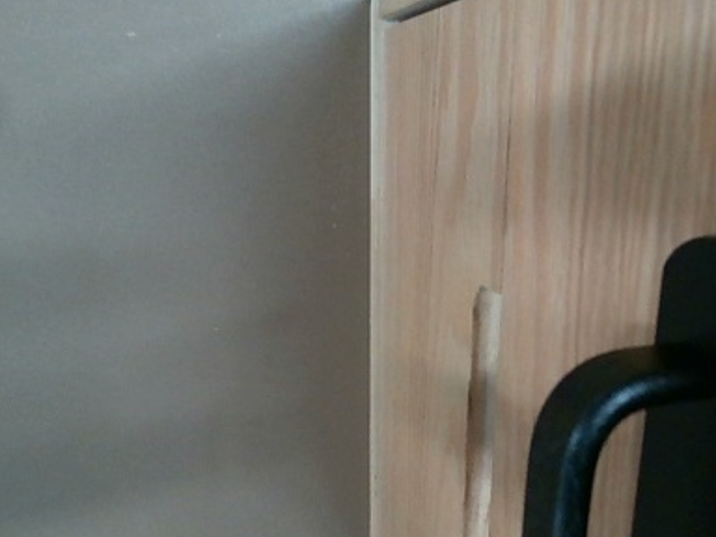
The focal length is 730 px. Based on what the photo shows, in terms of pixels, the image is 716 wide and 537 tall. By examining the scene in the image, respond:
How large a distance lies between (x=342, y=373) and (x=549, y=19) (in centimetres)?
24.5

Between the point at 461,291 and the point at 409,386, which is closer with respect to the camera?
the point at 461,291

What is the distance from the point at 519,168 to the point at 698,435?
10.0 centimetres

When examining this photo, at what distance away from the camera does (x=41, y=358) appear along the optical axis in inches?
13.90

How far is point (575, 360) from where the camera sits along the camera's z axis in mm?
177

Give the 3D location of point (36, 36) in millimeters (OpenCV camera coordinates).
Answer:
(-135, -97, 329)

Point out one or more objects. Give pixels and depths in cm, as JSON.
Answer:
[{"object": "long black handle", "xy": [552, 511], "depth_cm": 12.1}]

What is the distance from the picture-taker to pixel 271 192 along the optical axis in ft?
1.193

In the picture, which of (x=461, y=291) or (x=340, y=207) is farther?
(x=340, y=207)

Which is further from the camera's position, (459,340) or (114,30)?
(114,30)

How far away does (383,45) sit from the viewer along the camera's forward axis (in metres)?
0.348

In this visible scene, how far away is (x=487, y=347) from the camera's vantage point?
0.238 metres

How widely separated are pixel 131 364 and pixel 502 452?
20.8cm

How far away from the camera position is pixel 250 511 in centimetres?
39.3

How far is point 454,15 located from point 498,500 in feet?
0.540

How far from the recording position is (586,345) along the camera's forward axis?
6.74 inches

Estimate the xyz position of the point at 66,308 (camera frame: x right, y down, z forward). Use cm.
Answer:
(-13.6, 1.9, 35.1)

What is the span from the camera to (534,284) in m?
0.199
